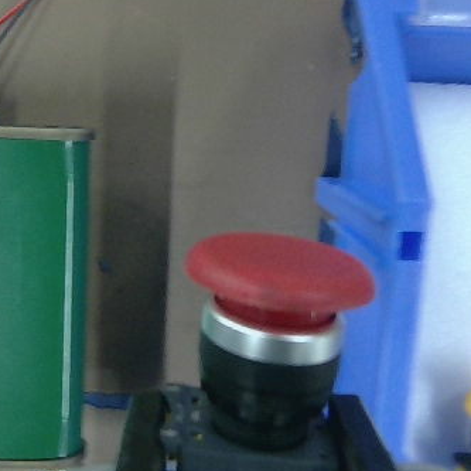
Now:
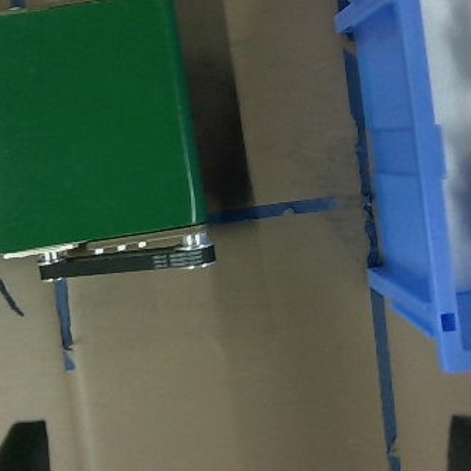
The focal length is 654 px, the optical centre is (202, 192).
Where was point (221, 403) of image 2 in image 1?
out of view
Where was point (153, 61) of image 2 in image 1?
[42, 231]
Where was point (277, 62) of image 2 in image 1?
[231, 221]
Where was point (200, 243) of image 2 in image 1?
out of view
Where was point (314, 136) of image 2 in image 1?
hidden
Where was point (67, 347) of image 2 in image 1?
out of view
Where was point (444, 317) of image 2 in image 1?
out of view
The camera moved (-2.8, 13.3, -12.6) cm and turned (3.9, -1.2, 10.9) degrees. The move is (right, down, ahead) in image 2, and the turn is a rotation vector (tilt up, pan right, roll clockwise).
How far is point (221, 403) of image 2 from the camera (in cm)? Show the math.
In image 1: out of view, so can't triangulate
Estimated depth ≈ 50.6 cm
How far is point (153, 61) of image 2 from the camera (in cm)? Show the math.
In image 1: (42, 231)
Lens distortion: small
Without the rotation = (42, 231) rotated by (-3.9, 1.2, -10.9) degrees = (70, 304)
Disparity in y = 304 - 61 = 243 px
Pixels from centre = 304 - 192 = 112 px
Depth = (focal length * move down - pixels from centre * move ahead) / disparity = (654 * 13.3 - 112 * (-12.6)) / 243 = (8698.2 - (-1411.2)) / 243 = 10109.4 / 243 = 41.6 cm
